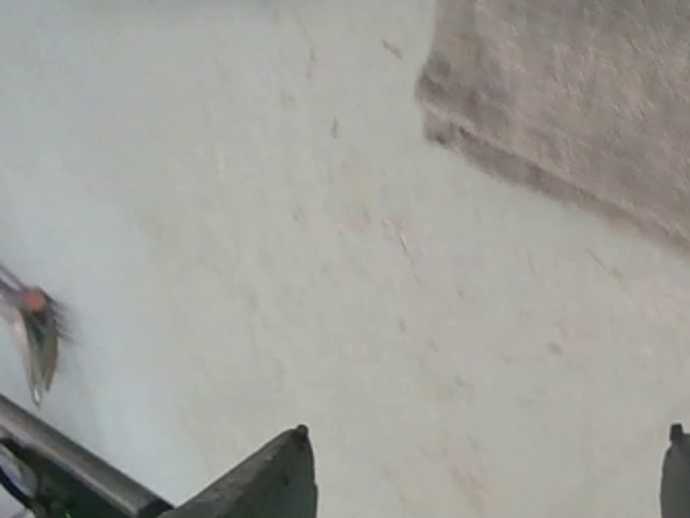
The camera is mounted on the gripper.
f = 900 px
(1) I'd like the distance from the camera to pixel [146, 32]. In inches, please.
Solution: Pixel [146, 32] lies at roughly 13.3 inches from the camera.
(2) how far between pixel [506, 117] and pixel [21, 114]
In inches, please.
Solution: Between pixel [506, 117] and pixel [21, 114], the distance is 11.6 inches.
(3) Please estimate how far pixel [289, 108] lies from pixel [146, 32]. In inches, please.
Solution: From pixel [289, 108] to pixel [146, 32] it is 3.1 inches.
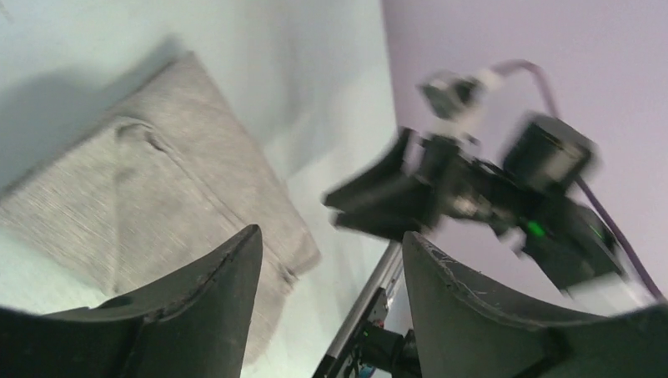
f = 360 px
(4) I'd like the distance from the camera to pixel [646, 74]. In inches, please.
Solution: Pixel [646, 74] lies at roughly 18.7 inches from the camera.
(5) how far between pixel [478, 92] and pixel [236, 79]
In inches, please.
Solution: Between pixel [478, 92] and pixel [236, 79], the distance is 8.6 inches.
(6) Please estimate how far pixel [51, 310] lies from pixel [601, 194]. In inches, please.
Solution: From pixel [51, 310] to pixel [601, 194] it is 28.2 inches.
